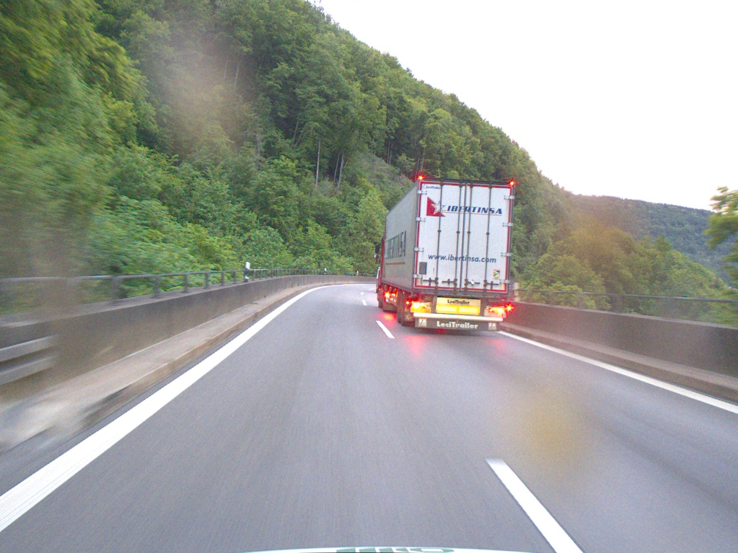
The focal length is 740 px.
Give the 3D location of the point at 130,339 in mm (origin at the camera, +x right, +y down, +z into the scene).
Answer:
(-3469, 877, 10790)

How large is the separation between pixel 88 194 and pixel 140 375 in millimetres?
9085

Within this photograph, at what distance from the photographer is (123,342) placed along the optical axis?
1043cm

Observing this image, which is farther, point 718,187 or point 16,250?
point 718,187

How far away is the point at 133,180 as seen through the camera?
44.0 m

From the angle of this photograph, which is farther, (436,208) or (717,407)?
(436,208)

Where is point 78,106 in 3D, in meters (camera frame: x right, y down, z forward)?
(-12.16, -6.78, 30.95)

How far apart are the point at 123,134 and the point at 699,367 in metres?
61.5

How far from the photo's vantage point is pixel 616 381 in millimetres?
11496

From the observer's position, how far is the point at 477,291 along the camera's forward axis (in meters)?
18.7

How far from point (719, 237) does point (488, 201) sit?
62.2ft

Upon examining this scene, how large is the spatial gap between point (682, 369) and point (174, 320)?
874 cm

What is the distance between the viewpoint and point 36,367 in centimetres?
718

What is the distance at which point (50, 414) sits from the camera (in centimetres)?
685

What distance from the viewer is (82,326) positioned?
8.63 metres

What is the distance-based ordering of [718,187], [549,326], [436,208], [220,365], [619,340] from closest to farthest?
[220,365] < [619,340] < [436,208] < [549,326] < [718,187]

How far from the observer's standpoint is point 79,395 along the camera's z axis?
764cm

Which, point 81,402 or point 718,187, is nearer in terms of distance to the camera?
point 81,402

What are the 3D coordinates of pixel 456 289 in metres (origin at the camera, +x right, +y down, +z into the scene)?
(2.20, 0.30, 18.70)

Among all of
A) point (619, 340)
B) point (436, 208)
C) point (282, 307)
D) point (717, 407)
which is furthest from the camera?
point (282, 307)

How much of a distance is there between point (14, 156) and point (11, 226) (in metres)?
1.44

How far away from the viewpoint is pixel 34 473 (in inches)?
216

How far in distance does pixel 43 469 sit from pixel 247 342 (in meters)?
9.91
